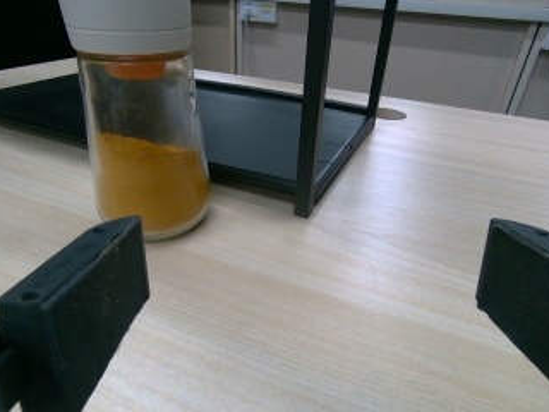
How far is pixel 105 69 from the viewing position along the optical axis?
0.666ft

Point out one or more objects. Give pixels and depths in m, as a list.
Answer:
- white cap (129, 23): 0.189 m

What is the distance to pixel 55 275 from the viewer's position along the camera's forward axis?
0.212 feet

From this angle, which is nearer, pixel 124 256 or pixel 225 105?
pixel 124 256

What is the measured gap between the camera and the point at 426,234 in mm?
270

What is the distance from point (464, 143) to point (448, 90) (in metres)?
1.163

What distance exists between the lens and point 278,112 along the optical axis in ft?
1.461

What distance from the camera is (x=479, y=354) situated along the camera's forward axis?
18.2 cm

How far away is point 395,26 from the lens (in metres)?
1.400

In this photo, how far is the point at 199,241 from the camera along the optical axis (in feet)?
0.819

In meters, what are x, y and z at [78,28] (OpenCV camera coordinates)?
(-0.102, -0.092, 0.193)

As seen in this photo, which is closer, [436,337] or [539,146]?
[436,337]

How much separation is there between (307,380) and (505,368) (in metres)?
0.096

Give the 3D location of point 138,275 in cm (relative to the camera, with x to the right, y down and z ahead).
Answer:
(-3.3, 1.7, 8.9)

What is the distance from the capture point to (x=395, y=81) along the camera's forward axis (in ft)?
4.934

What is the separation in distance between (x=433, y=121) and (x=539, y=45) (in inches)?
43.42

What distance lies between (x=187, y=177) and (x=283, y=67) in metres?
1.552

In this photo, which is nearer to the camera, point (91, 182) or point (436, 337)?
point (436, 337)
